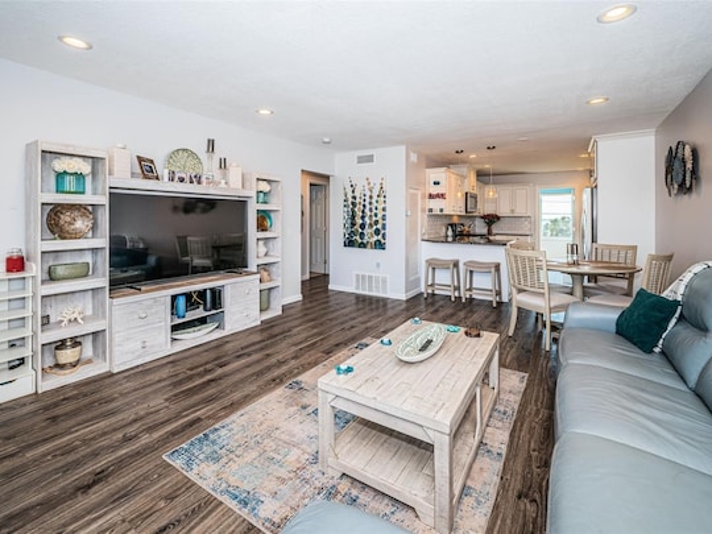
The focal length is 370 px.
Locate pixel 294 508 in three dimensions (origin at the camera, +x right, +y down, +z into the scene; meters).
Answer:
(-0.27, 1.07, 1.63)

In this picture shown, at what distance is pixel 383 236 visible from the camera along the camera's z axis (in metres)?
6.24

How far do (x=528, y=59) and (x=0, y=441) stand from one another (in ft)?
14.0

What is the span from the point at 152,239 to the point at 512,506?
3.47m

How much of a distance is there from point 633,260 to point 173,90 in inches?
217

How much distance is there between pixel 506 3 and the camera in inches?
81.5

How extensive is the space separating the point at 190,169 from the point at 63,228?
4.66 feet

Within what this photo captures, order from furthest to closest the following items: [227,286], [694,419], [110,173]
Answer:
[227,286] > [110,173] > [694,419]

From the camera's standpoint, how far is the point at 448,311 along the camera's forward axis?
5.20 meters

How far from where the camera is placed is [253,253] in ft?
14.9

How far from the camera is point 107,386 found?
2785 mm

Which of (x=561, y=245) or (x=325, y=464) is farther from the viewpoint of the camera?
(x=561, y=245)

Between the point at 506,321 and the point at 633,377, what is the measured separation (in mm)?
2786

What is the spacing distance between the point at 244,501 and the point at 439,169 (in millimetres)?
6001

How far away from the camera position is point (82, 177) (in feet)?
9.87

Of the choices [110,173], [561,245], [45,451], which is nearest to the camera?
[45,451]

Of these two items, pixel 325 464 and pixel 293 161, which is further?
pixel 293 161

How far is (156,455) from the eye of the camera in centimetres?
198

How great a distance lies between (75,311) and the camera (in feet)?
9.90

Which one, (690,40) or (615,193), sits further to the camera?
(615,193)

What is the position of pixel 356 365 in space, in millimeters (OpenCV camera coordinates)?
(0, 541, 2028)

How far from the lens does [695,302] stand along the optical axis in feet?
7.04

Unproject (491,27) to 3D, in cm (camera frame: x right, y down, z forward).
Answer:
(83, -149, 231)
